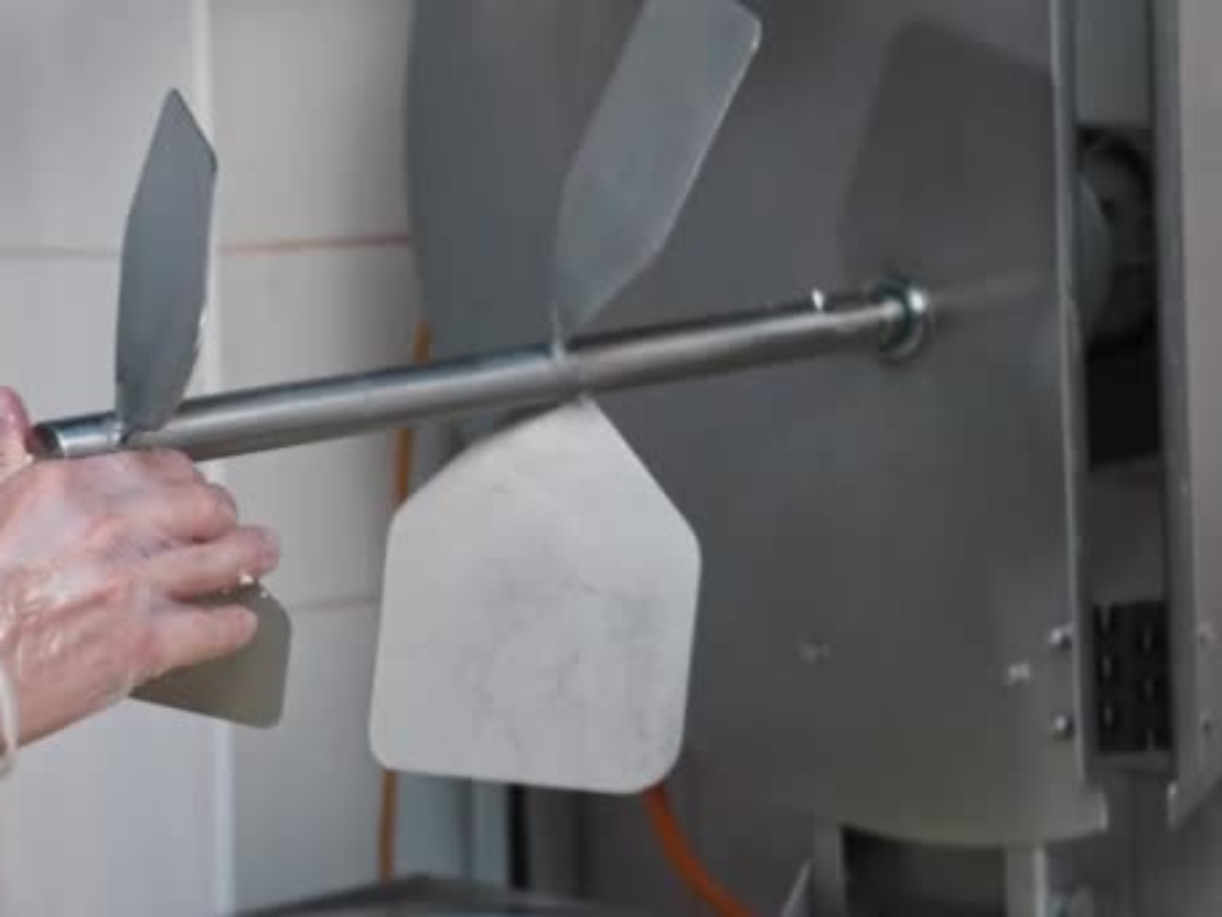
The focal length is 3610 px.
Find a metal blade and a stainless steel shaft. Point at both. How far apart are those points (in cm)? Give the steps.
Metal blade: at (539, 615), depth ≈ 158.8 cm
Stainless steel shaft: at (510, 382), depth ≈ 157.1 cm
Offset across the image ≈ 10.3 cm
Depth offset = 158.8 - 157.1 = 1.7 cm
Total distance = √(offset across the image² + depth offset²) = √(10.3² + 1.7²) = 10.4 cm
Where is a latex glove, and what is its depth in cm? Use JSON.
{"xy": [71, 577], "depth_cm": 147.6}
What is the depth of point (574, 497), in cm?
159.1
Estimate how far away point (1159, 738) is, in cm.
169.3
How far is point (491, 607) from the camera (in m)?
1.589
